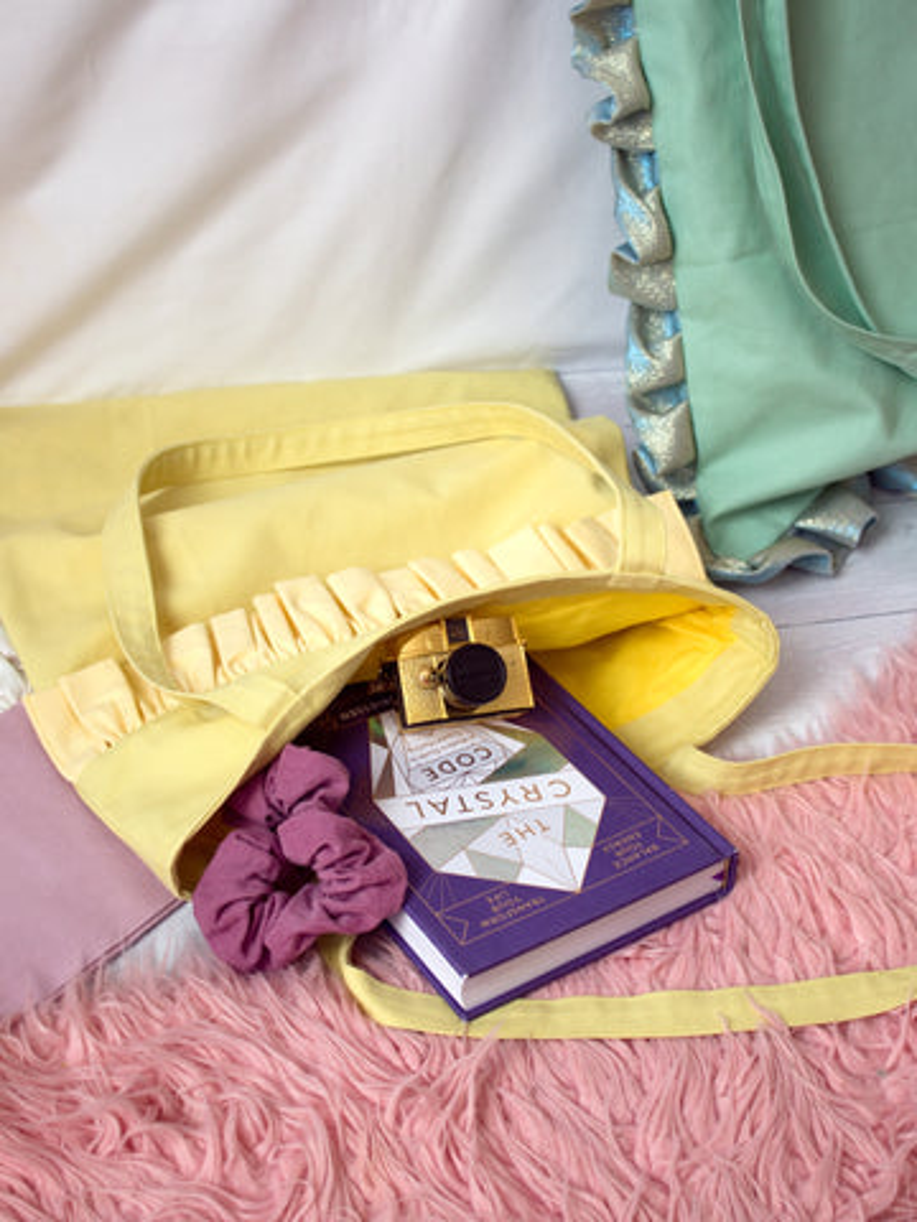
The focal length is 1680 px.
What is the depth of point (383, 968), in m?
0.788
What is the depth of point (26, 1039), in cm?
75.3
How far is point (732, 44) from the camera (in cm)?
92.6
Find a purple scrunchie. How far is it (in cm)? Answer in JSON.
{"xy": [294, 866], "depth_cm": 80.4}
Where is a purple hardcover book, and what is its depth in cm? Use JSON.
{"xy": [526, 843], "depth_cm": 81.2}
